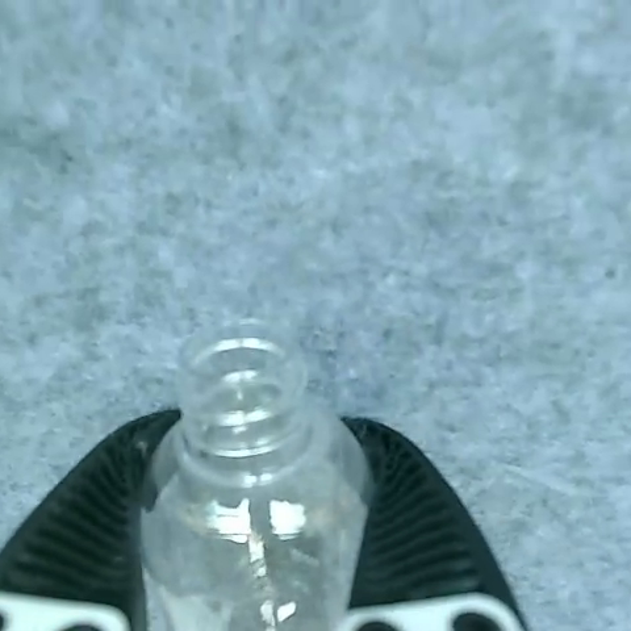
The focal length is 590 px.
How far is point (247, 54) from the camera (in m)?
0.09
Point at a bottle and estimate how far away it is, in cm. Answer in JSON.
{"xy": [220, 472], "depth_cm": 10.6}
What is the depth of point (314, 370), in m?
0.11
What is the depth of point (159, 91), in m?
0.09
